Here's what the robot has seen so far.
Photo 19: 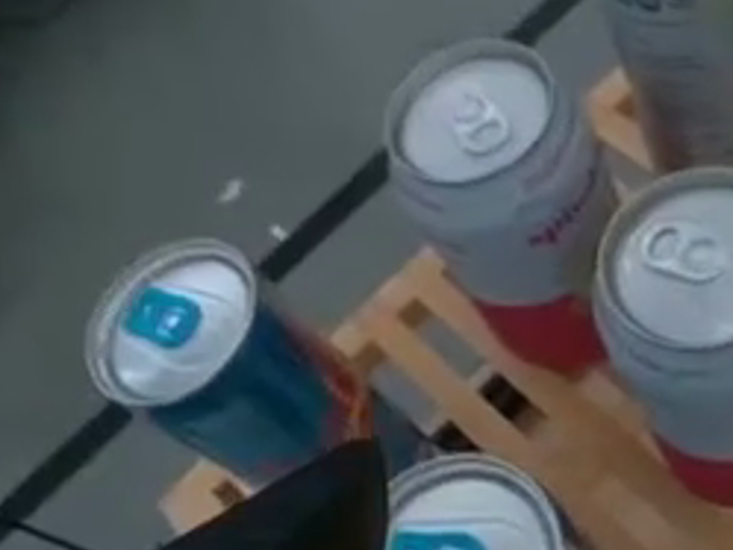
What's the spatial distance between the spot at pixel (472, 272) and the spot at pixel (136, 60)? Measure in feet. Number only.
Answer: 7.4
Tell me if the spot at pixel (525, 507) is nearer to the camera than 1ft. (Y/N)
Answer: Y.
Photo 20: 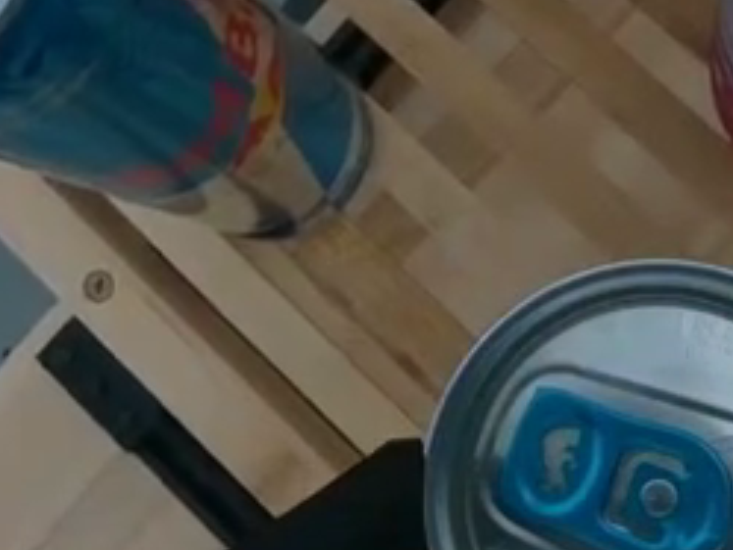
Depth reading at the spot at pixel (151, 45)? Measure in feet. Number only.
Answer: 0.5
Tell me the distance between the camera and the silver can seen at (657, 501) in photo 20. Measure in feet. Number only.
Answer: 0.3
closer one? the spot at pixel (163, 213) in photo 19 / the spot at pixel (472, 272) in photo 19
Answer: spot at pixel (472, 272) in photo 19
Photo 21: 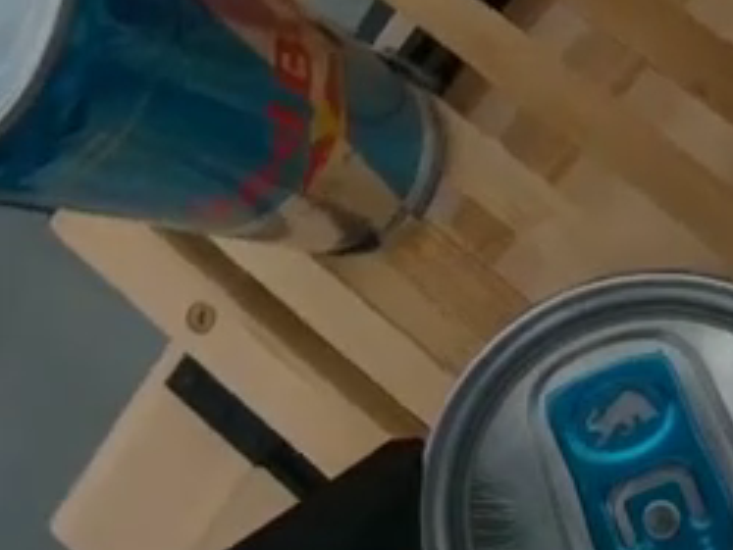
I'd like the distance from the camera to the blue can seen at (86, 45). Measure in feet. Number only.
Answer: 0.4
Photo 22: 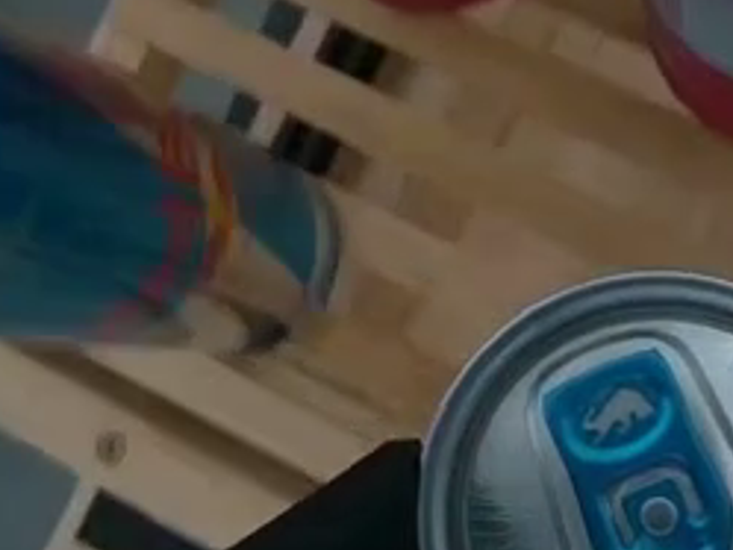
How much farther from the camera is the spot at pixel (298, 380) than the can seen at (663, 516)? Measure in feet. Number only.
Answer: 0.5
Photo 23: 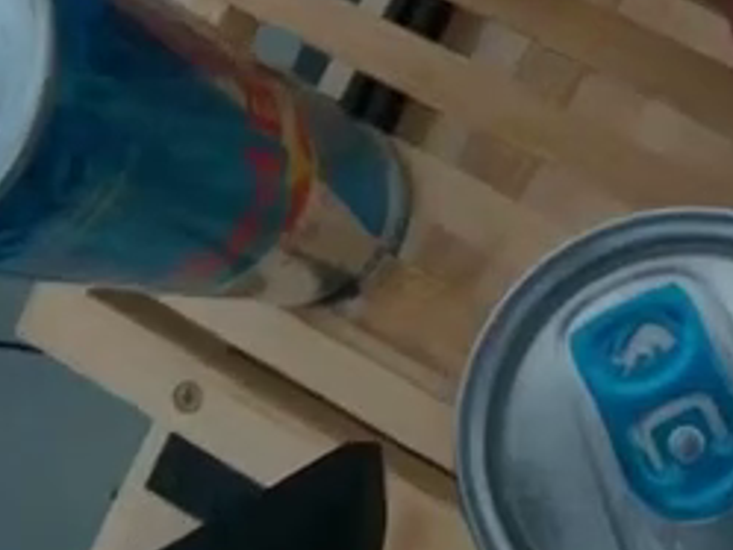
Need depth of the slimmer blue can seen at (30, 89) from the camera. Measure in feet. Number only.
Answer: 0.4
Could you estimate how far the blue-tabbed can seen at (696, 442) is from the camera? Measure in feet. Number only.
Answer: 0.3
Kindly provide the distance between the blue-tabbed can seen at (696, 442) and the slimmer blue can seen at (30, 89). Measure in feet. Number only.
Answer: 0.3
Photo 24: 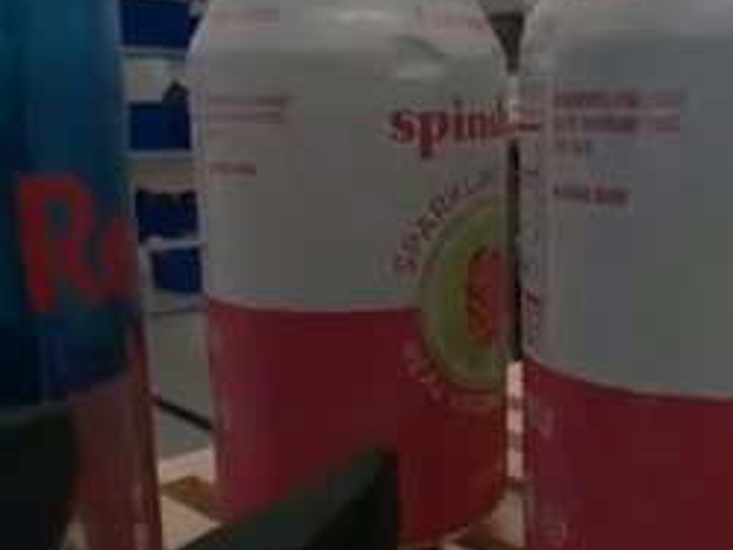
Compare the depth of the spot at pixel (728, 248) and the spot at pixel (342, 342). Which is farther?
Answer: spot at pixel (342, 342)
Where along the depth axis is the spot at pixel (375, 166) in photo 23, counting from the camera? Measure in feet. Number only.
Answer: 0.8
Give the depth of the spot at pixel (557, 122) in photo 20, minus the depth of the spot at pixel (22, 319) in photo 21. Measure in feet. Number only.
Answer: -4.5
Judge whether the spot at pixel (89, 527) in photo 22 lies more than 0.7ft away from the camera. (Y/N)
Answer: Y.
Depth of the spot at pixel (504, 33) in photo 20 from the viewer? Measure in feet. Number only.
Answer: 0.8
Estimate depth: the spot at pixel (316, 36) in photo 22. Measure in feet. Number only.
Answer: 0.9
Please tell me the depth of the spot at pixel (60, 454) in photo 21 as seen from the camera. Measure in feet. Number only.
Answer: 5.2
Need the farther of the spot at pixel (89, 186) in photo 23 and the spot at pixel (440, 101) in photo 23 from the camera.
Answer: spot at pixel (440, 101) in photo 23
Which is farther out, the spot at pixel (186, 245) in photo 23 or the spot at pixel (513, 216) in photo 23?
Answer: spot at pixel (513, 216) in photo 23
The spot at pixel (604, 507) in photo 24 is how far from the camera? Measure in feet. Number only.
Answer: 0.4
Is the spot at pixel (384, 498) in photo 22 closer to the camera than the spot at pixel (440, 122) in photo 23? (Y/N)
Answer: Y.
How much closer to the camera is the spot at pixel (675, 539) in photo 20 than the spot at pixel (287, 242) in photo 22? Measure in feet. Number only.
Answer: 0.4
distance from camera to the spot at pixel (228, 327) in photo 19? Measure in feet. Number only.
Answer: 0.9
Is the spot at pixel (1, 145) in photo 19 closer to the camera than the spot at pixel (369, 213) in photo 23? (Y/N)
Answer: N.
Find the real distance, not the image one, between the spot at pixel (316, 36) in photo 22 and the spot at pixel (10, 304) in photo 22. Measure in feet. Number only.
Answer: 0.4
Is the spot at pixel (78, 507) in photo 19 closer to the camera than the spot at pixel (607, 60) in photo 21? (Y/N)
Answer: N.
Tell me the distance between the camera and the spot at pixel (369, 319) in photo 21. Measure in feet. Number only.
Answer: 0.9
